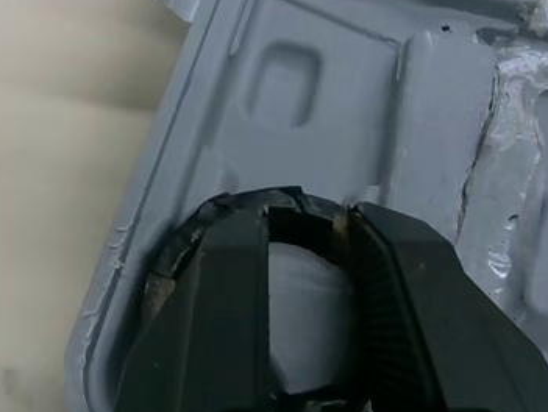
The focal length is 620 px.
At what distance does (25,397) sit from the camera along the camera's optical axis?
10.4cm

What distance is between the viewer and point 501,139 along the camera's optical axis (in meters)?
0.13

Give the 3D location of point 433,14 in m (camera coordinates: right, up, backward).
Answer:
(0.037, 0.045, -0.141)

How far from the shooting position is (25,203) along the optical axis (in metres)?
0.12

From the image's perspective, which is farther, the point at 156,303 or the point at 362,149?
the point at 362,149

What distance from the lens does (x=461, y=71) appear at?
0.408ft

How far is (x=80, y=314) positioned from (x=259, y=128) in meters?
0.05

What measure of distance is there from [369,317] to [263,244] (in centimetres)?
2.1

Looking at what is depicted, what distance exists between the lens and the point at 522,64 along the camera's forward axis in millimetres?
138

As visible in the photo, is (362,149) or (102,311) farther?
(362,149)

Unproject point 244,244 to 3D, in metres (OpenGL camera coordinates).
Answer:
(-0.004, -0.005, -0.084)

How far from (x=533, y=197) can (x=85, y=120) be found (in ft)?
0.31

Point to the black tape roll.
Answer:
[259, 205]

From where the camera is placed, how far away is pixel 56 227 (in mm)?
119

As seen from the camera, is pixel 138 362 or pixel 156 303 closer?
pixel 138 362

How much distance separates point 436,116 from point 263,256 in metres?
0.06

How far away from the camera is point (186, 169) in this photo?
109 mm

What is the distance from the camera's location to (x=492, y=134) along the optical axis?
12.9 centimetres
